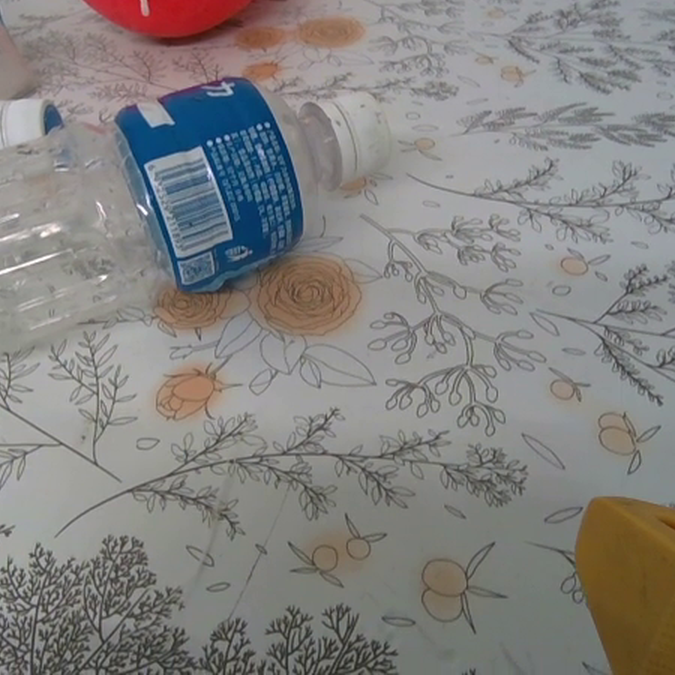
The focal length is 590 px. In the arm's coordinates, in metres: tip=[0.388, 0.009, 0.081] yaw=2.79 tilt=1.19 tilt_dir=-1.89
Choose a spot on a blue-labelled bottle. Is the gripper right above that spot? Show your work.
Blue-labelled bottle: pixel (24, 243)
Where the gripper would land: (303, 635)
Gap right in the picture: about -0.080 m
Gap up in the picture: about 0.099 m
Picture right, in the arm's axes = (cos(yaw), sin(yaw)) = (cos(2.79), sin(2.79)) = (-0.939, 0.344)
Picture up, in the arm's axes = (-sin(yaw), cos(yaw)) = (-0.344, -0.939)
Move = gap right * picture right + gap up * picture up = -0.080 * (-0.939, 0.344) + 0.099 * (-0.344, -0.939) = (0.041, -0.120) m
Goal = tip + move = (0.388, 0.009) + (0.041, -0.120) = (0.429, -0.111) m
Length of the move = sqrt(0.041^2 + (-0.120)^2) = 0.127 m
Lined up (within 0.02 m)? 0.127 >= 0.02, so no
